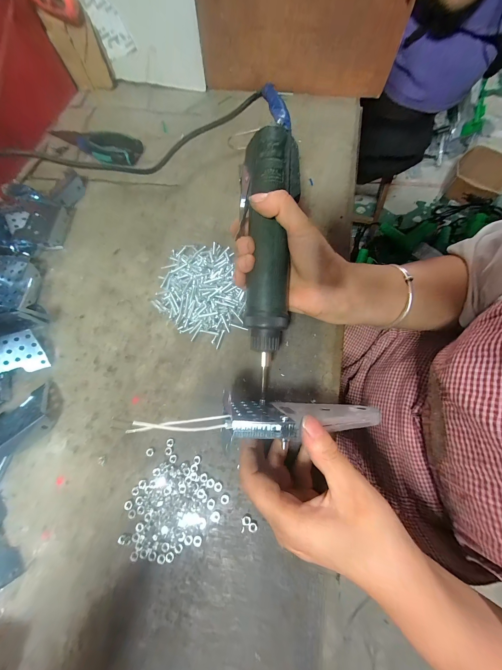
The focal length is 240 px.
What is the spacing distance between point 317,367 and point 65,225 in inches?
14.97

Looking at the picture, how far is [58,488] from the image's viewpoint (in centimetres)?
22.4

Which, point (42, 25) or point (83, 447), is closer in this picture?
point (83, 447)

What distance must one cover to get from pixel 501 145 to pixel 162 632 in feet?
7.926

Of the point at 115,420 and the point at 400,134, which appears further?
the point at 400,134

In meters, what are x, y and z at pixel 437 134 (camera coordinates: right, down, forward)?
(1.070, -1.150, 1.371)

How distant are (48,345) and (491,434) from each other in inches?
16.70

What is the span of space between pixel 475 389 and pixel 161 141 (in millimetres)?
520

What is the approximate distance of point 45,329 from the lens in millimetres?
278

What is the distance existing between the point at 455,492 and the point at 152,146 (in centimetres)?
57.9

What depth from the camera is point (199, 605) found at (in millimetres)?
189

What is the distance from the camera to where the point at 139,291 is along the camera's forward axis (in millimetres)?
288

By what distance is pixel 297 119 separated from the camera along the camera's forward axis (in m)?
0.355

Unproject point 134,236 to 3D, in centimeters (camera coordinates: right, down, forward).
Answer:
(-15.7, -13.2, 32.1)

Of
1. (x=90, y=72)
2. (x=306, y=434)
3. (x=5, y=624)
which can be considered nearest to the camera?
(x=306, y=434)

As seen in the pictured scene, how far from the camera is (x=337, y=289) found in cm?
21.2

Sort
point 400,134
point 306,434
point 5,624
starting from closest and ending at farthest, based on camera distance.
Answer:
point 306,434
point 5,624
point 400,134

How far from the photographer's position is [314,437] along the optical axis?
0.528 feet

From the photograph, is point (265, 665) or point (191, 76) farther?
point (191, 76)

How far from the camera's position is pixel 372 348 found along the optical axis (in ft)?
1.281

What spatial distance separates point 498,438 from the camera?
0.570 feet

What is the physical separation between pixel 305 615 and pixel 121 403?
23.7cm

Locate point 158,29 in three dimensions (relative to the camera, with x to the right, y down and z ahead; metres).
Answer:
(-0.141, -0.466, 0.364)
